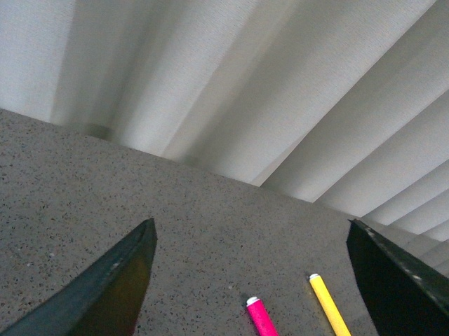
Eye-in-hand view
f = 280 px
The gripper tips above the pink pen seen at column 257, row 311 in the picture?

Yes.

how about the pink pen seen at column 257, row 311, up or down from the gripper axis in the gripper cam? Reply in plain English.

Go down.

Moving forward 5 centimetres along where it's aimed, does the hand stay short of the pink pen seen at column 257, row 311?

Yes

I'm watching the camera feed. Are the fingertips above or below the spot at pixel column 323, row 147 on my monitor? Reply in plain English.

In the frame, the fingertips are below the spot at pixel column 323, row 147.

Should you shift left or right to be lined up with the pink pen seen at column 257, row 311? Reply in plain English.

Right, judging by the image.

